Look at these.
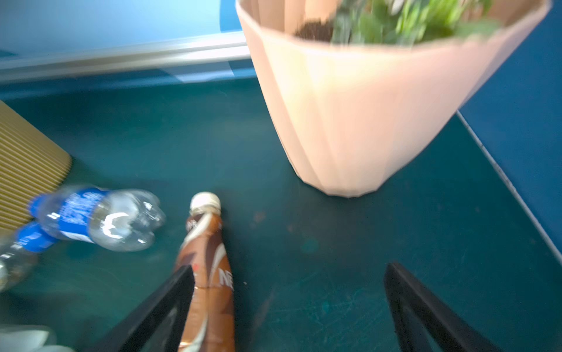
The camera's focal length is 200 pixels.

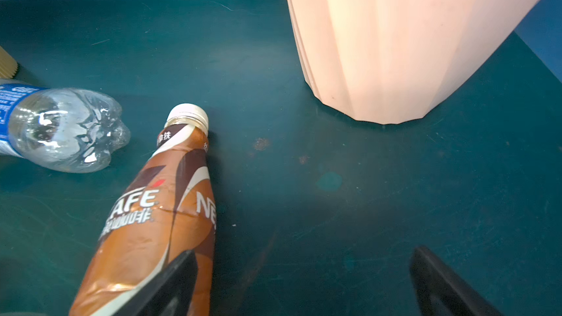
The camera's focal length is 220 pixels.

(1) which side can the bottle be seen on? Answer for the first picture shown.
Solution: Left.
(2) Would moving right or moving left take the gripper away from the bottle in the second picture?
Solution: Right.
